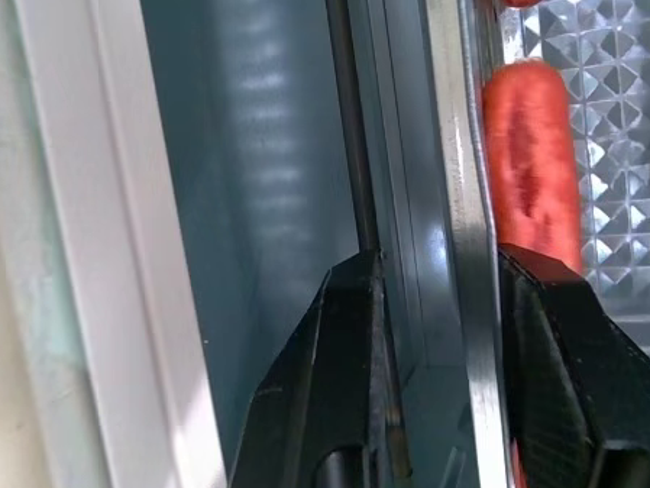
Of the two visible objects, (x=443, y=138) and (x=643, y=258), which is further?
(x=643, y=258)

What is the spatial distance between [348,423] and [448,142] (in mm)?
42

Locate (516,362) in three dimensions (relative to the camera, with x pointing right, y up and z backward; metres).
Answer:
(0.028, -0.017, -0.082)

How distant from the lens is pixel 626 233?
21.9 cm

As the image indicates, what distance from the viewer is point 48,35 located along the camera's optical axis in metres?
0.077

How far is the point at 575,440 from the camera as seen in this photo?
2.41 inches

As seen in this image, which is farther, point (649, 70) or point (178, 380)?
point (649, 70)

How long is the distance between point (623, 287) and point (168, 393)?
7.85 inches

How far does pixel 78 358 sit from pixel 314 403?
3.5 cm

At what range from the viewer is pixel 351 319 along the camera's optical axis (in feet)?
0.250

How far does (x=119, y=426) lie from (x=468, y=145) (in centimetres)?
6.3

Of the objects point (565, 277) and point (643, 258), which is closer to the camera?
point (565, 277)

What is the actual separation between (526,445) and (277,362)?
0.038 m

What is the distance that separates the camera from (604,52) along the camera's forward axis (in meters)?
0.206

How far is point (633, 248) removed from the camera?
8.65 inches

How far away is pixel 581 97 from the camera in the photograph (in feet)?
0.698

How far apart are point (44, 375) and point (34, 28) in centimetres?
4.6

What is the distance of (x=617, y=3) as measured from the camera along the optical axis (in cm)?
20.1

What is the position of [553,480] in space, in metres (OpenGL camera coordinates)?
(0.028, -0.029, -0.069)

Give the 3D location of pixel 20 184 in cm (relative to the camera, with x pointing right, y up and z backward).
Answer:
(-3.9, 0.8, -7.6)

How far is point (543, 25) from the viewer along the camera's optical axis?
211 millimetres
